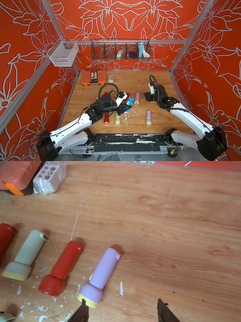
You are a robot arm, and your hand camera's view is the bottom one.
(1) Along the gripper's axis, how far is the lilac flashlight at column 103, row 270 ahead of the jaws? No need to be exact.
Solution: 13cm
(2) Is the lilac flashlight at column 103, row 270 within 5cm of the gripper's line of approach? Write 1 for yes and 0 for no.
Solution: 0
